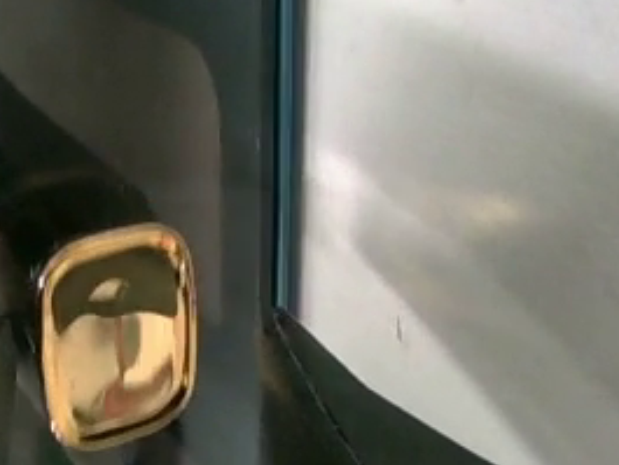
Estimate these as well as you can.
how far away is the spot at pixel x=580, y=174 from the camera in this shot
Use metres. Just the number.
0.118

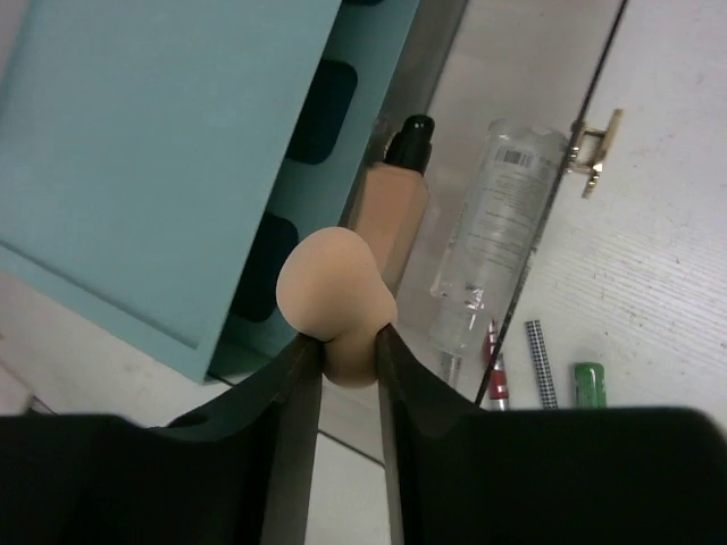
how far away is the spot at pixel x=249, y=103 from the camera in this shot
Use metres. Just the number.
0.213

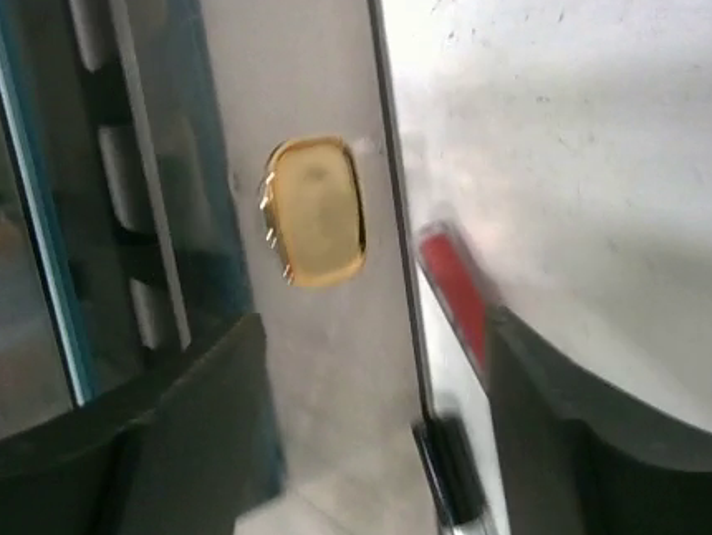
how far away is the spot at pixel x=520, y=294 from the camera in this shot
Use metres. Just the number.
0.172

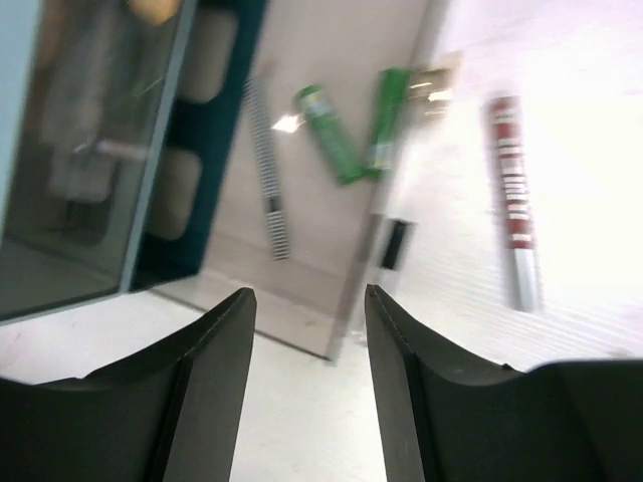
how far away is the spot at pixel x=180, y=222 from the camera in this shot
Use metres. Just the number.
0.307

